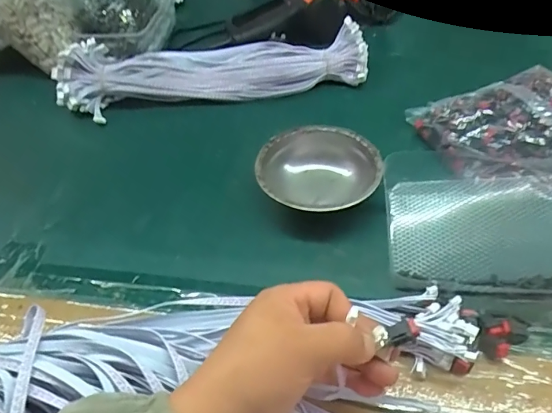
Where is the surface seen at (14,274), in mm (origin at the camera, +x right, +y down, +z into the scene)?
(-251, 65, 429)

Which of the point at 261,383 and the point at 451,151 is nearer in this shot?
the point at 261,383

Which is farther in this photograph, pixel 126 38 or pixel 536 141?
pixel 126 38

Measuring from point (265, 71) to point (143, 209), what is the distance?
0.814ft

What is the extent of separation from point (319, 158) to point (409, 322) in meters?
0.25

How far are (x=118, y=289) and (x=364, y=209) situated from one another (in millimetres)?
240

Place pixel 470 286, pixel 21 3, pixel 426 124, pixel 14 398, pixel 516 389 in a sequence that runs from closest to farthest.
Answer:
pixel 14 398
pixel 516 389
pixel 470 286
pixel 426 124
pixel 21 3

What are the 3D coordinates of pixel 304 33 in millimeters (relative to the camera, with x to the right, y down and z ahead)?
(42, -257, 665)

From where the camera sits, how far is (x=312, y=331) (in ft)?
0.88

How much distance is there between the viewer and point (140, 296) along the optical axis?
0.41 m

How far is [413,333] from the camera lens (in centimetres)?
27.9

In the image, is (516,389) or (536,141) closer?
(516,389)

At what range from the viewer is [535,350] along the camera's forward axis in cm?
35.6

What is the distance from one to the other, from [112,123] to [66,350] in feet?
1.12

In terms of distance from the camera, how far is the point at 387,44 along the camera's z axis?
2.309 feet

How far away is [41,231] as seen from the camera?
1.505 feet

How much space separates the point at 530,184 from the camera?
1.387ft

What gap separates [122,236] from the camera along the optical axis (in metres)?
0.46

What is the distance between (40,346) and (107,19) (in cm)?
47.7

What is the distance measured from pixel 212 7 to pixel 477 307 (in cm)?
72.2

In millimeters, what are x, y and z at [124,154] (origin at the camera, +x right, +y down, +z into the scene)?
(-182, -62, 538)

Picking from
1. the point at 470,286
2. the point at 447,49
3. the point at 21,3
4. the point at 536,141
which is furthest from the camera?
the point at 447,49

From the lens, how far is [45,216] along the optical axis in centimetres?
47.2
